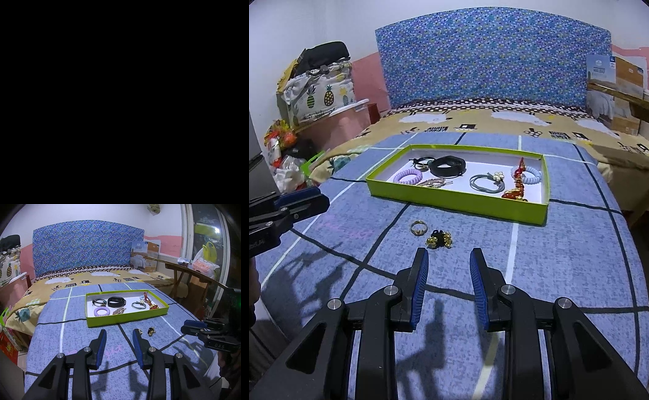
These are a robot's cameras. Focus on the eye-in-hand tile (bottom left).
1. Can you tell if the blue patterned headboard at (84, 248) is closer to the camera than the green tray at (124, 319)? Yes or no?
no
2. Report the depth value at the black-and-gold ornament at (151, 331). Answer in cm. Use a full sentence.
From the lens, the black-and-gold ornament at (151, 331) is about 22.8 cm away.
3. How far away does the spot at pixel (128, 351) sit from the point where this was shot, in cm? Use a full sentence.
The camera is separated from the spot at pixel (128, 351) by 18.2 cm.
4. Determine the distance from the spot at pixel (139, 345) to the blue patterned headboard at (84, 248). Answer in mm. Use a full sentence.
The spot at pixel (139, 345) and the blue patterned headboard at (84, 248) sit about 1512 mm from each other.
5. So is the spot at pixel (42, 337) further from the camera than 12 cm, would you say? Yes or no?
yes
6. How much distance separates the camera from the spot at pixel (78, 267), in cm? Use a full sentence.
The spot at pixel (78, 267) is at a depth of 125.5 cm.
